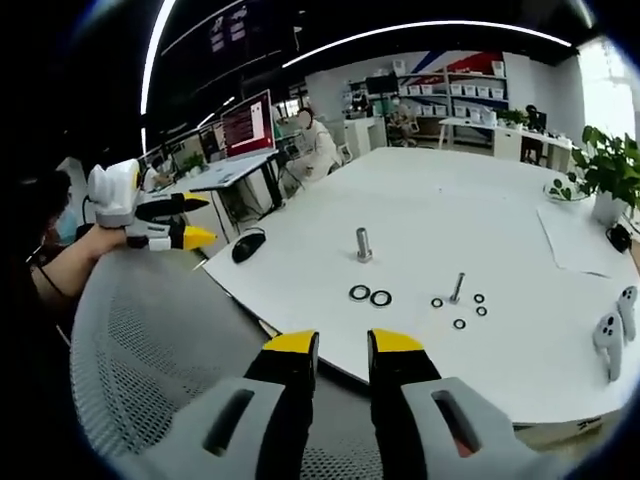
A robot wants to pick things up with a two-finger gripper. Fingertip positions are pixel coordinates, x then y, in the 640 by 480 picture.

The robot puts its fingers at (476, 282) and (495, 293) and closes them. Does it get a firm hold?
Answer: No

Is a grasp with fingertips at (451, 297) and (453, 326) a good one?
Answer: No

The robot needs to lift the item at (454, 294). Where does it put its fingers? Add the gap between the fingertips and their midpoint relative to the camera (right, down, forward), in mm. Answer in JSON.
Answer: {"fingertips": [[449, 283], [467, 294]], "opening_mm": 37, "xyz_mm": [185, 76, 273]}

